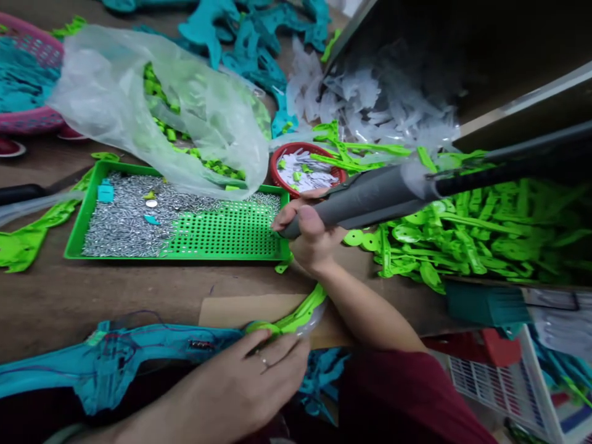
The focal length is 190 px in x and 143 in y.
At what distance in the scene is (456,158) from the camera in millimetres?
486

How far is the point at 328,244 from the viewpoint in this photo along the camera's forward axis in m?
0.20

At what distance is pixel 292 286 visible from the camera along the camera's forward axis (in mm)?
305

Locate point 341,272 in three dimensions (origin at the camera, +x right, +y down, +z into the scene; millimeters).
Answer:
(55, 85, 252)

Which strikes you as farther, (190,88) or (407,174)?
(190,88)

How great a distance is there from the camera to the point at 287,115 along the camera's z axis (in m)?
0.39

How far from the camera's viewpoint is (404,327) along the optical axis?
28.1 centimetres

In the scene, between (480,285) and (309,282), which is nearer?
(309,282)

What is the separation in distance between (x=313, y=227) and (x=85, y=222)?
246mm

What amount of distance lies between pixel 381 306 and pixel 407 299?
0.18 m

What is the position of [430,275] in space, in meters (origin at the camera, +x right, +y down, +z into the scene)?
(0.249, 0.133, 0.400)

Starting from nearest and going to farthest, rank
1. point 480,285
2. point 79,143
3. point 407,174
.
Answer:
point 407,174 < point 79,143 < point 480,285

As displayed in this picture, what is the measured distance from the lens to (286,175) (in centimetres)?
33.3

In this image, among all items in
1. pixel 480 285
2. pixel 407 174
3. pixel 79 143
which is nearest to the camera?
pixel 407 174

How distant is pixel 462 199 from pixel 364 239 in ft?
0.81

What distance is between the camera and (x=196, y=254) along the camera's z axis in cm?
24.1

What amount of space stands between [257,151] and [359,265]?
0.31 metres

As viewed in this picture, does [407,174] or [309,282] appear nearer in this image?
[407,174]

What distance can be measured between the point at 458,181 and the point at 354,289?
20.3 cm

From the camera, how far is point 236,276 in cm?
26.6

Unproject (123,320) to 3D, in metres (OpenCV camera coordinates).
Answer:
(-0.196, 0.149, 0.193)

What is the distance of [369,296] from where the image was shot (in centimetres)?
26.7

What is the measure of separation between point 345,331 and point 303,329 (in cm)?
8.2
